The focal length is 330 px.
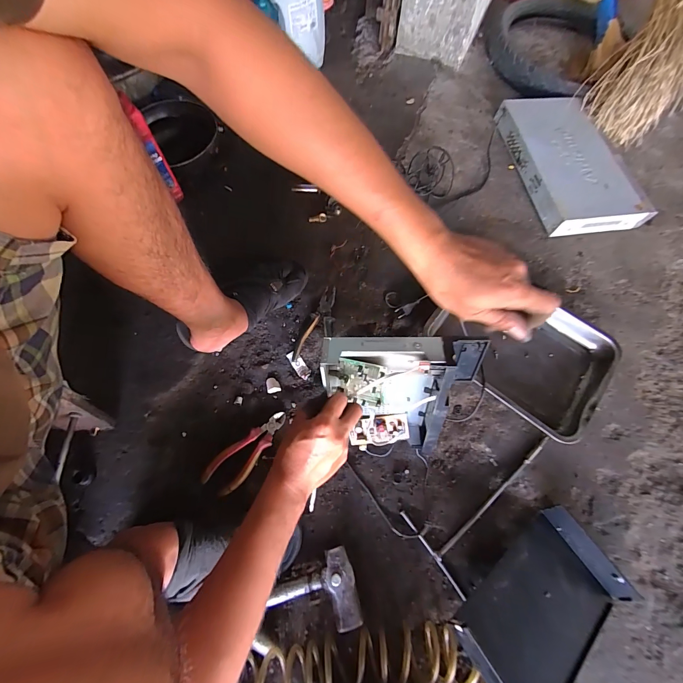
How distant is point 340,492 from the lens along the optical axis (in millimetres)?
596

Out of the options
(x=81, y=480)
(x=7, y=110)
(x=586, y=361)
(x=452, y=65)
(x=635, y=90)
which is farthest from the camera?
(x=452, y=65)

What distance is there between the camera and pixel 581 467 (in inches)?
24.59

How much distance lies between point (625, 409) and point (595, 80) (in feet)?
2.82

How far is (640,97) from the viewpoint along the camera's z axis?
0.84 metres

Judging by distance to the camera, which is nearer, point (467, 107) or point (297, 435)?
point (297, 435)

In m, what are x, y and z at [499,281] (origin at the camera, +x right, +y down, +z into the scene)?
(0.155, -0.058, 0.322)

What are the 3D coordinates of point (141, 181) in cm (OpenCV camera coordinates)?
(-17.2, -13.8, 28.3)

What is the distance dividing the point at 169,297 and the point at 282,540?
1.054 ft

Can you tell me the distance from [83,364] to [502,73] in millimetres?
1419

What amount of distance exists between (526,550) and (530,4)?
1627 millimetres

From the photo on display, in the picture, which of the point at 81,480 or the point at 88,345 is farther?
the point at 88,345

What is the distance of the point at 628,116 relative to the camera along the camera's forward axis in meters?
0.88

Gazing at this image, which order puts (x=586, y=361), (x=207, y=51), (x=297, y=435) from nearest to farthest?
(x=207, y=51)
(x=297, y=435)
(x=586, y=361)

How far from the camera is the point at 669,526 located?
0.60 m

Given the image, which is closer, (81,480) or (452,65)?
(81,480)

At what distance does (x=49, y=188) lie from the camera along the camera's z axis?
0.744 feet

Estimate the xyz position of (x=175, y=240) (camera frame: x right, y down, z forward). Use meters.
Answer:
(-0.181, -0.110, 0.359)

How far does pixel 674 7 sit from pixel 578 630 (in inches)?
50.97

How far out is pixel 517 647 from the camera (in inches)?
18.56

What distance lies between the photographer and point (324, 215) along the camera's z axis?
782mm

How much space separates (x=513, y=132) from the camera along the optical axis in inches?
35.18

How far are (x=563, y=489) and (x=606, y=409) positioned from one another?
0.634 feet
